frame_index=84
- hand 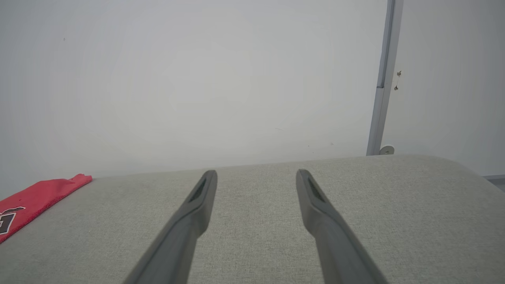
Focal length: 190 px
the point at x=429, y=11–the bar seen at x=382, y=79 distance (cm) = 17
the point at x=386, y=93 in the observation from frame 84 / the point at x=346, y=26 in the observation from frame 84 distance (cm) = 22
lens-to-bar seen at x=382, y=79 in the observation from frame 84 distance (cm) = 50
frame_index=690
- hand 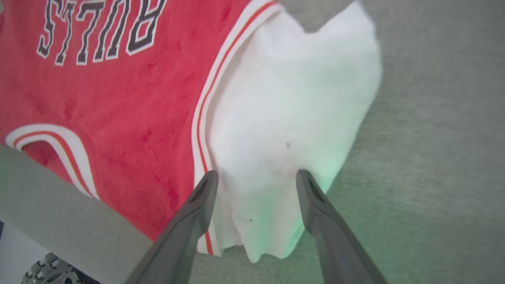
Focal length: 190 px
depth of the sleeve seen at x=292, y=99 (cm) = 10
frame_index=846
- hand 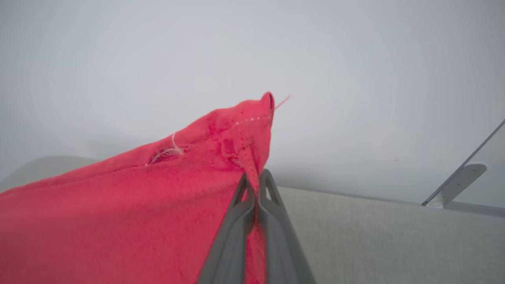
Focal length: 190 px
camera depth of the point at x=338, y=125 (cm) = 32
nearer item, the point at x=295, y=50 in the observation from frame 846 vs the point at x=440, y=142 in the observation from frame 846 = point at x=295, y=50 in the observation from frame 846
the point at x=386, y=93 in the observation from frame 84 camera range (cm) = 52
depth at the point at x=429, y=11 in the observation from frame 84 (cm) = 43
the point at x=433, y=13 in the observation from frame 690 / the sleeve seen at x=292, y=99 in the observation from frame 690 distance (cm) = 8
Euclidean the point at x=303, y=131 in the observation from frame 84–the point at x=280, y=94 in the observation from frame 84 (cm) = 12
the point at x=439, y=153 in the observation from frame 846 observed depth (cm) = 32
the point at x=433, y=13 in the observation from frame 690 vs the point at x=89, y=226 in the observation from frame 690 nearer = point at x=433, y=13 in the observation from frame 690
